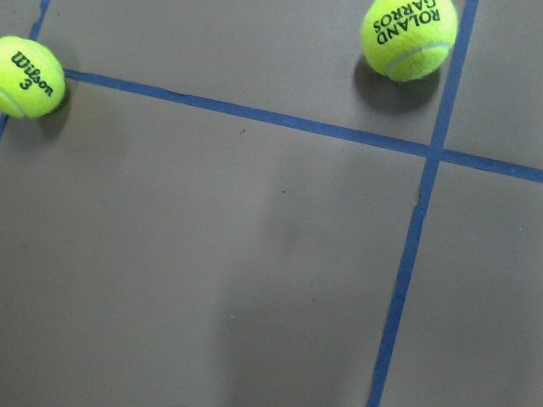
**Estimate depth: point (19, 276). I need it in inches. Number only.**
14.3

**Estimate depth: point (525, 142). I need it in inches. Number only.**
11.9

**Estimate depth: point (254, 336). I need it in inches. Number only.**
12.5

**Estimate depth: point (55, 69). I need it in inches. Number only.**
13.8

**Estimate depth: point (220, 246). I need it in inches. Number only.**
13.1

